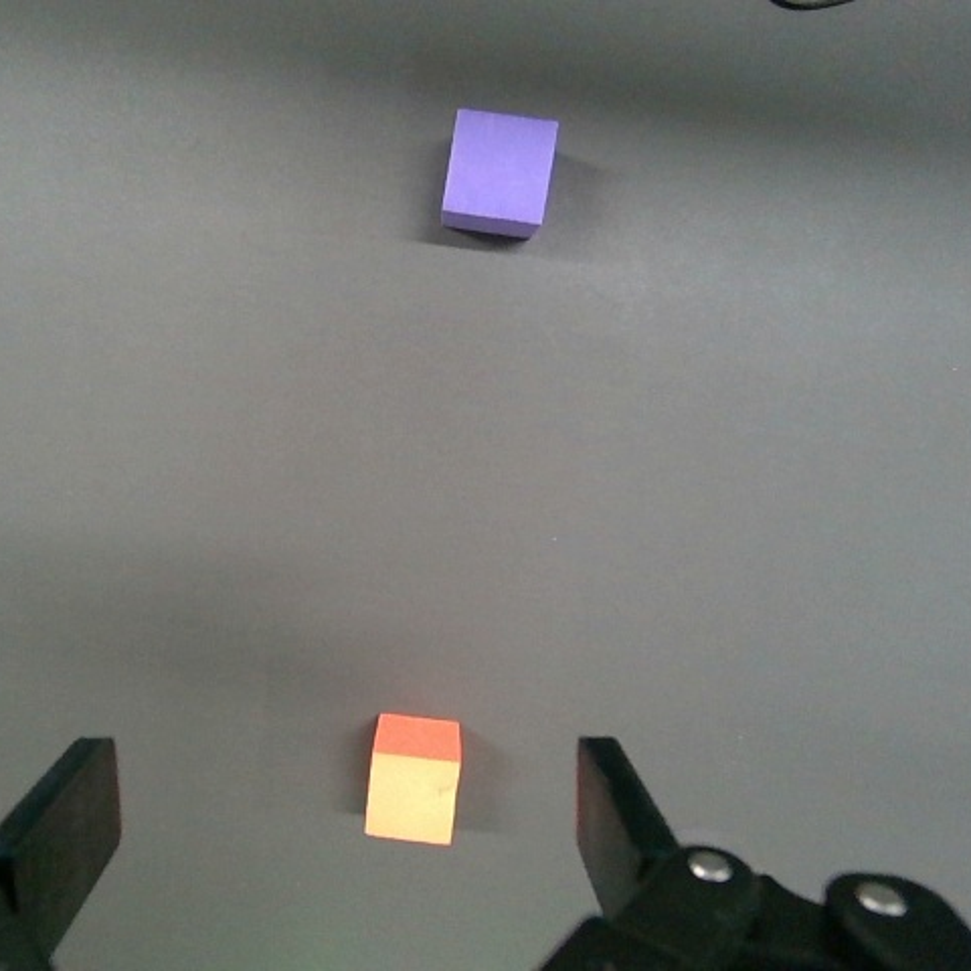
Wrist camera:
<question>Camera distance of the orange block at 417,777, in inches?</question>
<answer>Roughly 21.0 inches.</answer>
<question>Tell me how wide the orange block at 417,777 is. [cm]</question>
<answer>Somewhere near 6.1 centimeters.</answer>
